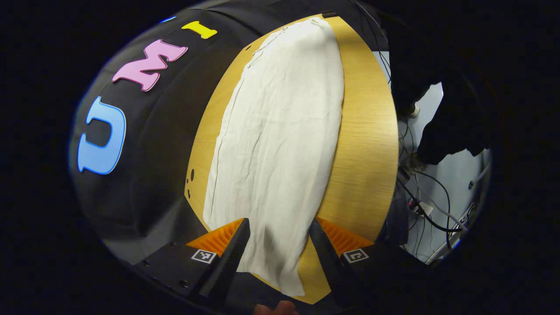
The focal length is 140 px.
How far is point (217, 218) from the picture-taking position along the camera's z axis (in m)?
0.30

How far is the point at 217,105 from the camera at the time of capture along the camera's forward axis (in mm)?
483

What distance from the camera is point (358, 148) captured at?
0.13 m

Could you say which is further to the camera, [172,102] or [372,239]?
[172,102]

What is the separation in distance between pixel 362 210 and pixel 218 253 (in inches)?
5.38

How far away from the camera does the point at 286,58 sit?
0.24m

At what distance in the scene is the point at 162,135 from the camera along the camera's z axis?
43.9 cm

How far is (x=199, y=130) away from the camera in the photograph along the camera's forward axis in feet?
1.91

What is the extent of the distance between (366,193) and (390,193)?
0.03 m

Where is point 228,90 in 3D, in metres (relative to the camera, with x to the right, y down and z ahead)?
(-0.195, -0.301, 0.448)

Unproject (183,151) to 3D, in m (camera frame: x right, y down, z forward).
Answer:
(-0.463, -0.048, 0.563)

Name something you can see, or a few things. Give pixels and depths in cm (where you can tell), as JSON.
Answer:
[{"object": "yellow wooden table", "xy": [367, 144], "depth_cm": 12.7}, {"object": "pale floor", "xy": [455, 175]}, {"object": "long white wrinkled cloth trousers", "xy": [280, 144]}]

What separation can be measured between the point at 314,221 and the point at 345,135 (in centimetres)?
11.4

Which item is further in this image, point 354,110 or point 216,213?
point 216,213

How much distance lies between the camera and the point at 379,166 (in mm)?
115

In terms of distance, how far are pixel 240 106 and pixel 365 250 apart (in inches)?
15.09

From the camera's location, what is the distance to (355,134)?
0.453 feet

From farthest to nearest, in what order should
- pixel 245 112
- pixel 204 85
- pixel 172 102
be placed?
pixel 204 85
pixel 172 102
pixel 245 112
